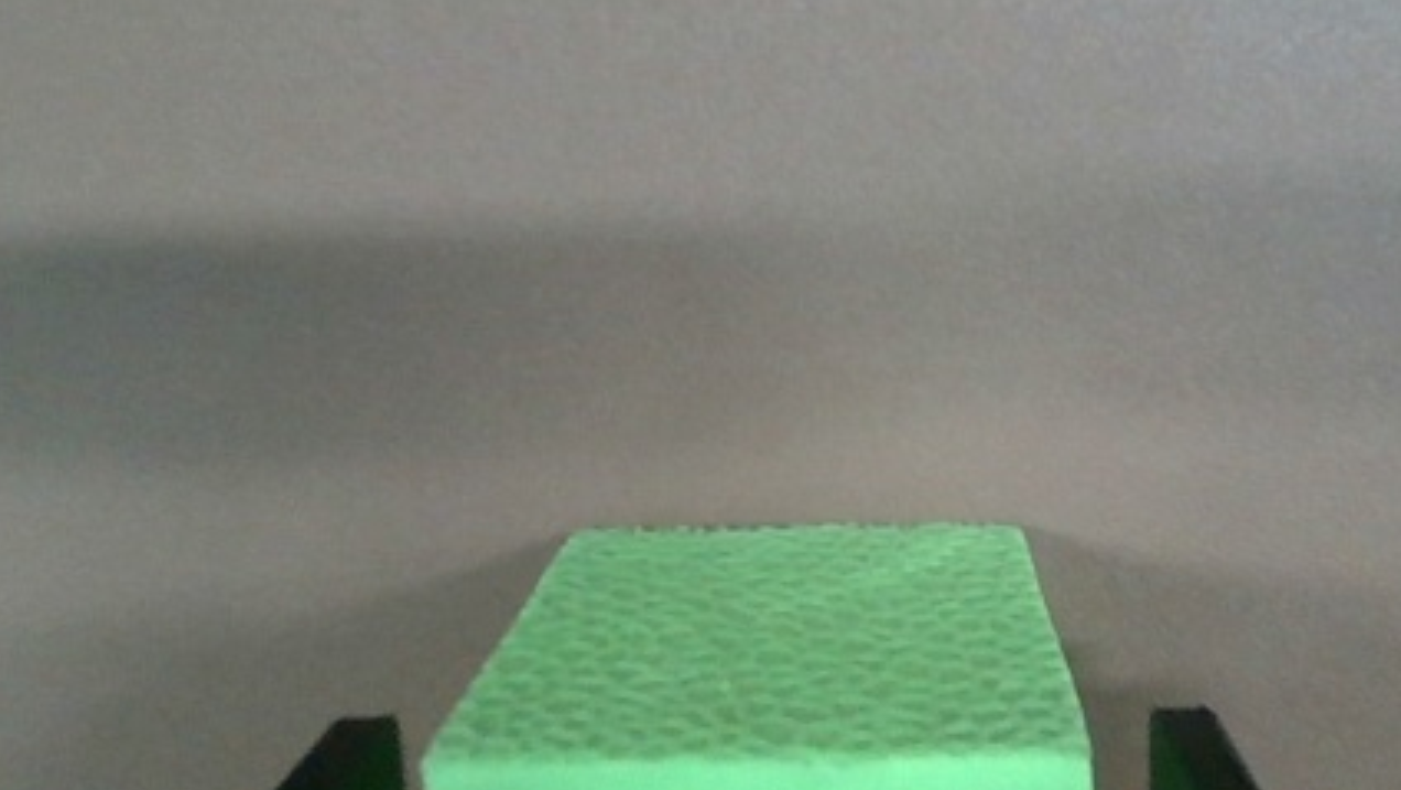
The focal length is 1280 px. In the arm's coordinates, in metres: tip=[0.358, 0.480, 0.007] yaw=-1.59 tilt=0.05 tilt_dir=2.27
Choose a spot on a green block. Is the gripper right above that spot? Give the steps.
Green block: at (755, 771)
Where the gripper would land: (782, 729)
Offset right in the picture ≈ 0.003 m
Offset up in the picture ≈ 0.022 m (measured in the arm's xy plane; from this camera angle, the point appears below the landing spot)
Picture right, in the arm's axes = (cos(yaw), sin(yaw)) = (cos(-1.59), sin(-1.59)) = (-0.019, -1.000)
Picture up, in the arm's axes = (-sin(yaw), cos(yaw)) = (1.000, -0.019)
Move = offset right × picture right + offset up × picture up = 0.003 × (-0.019, -1.000) + 0.022 × (1.000, -0.019) = (0.022, -0.003) m
New position = tip + move = (0.358, 0.480) + (0.022, -0.003) = (0.380, 0.477) m
Distance to move = √(0.022² + (-0.003)²) = 0.022 m
Lined up (within 0.02 m)? 0.022 ≥ 0.02, so no
